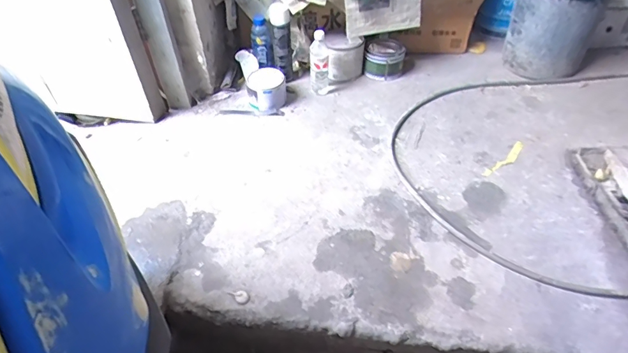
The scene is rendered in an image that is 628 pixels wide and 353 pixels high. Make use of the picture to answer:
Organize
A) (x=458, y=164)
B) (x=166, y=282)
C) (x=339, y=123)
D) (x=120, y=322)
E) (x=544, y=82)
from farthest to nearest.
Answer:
(x=544, y=82)
(x=339, y=123)
(x=458, y=164)
(x=166, y=282)
(x=120, y=322)

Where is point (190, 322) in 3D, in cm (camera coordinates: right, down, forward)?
(-30.2, 35.7, 104.6)

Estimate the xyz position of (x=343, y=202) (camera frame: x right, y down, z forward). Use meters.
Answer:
(0.080, 0.071, 1.171)

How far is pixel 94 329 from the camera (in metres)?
0.390

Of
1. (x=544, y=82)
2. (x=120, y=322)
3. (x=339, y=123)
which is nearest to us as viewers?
(x=120, y=322)

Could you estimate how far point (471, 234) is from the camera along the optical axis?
1080 mm

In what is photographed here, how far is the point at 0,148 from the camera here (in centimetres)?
43.5

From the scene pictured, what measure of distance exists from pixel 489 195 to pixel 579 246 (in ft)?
0.815

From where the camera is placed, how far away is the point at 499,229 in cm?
110.1

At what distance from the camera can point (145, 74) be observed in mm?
1380

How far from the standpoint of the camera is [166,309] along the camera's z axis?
963 mm

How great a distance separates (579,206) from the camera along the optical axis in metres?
1.176

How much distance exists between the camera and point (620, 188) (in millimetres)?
1260

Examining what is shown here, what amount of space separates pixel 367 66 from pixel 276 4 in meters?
0.412

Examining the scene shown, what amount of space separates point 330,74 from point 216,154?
536 millimetres

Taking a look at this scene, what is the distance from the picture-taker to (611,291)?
3.172 ft

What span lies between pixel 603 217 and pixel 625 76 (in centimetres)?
89.9

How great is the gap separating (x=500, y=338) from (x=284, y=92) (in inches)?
39.03

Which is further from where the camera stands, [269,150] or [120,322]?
[269,150]

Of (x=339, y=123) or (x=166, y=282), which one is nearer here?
(x=166, y=282)

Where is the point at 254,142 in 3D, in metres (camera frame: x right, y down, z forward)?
(-0.192, -0.110, 1.374)

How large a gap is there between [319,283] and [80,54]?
1.087 m

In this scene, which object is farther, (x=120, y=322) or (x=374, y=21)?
(x=374, y=21)
